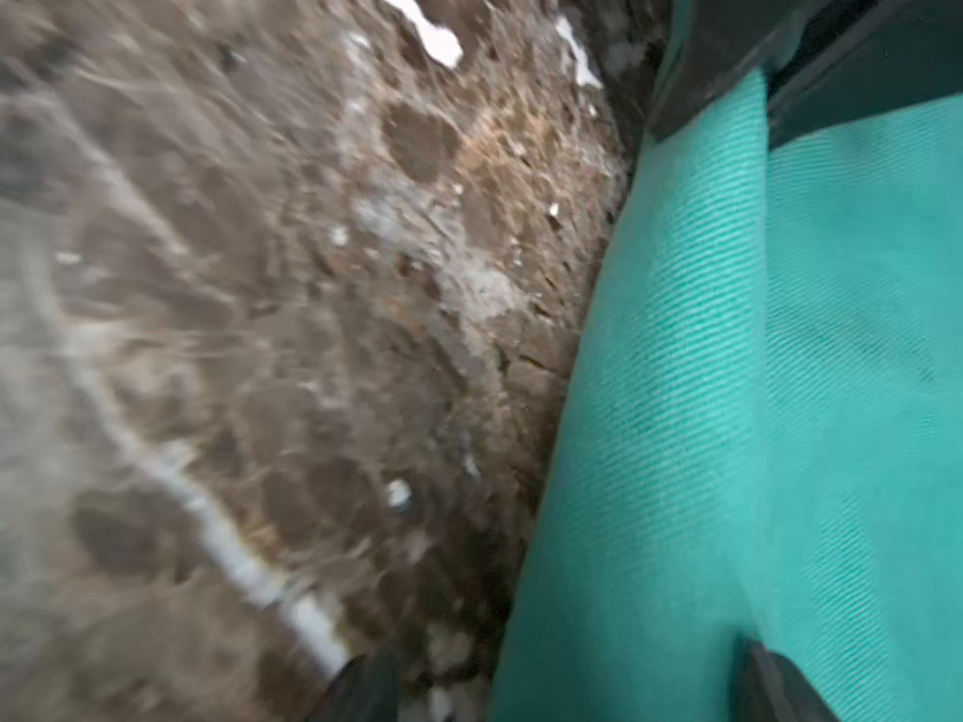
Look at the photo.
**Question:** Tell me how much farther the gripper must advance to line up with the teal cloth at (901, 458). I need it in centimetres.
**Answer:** about 8.2cm

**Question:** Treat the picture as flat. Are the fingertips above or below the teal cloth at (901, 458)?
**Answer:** below

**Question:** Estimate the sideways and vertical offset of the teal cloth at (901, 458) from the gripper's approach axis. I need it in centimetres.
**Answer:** right by 9.5cm and down by 2.8cm

